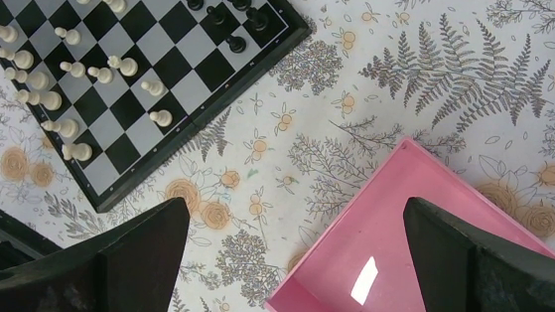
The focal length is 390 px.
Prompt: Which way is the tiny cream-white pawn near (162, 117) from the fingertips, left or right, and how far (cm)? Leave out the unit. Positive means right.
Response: -12.8

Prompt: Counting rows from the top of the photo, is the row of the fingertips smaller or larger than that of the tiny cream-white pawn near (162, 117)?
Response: larger

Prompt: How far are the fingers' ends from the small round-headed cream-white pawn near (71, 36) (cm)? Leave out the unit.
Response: 37.3

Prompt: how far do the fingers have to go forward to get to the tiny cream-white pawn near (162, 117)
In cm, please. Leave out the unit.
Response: 19.2

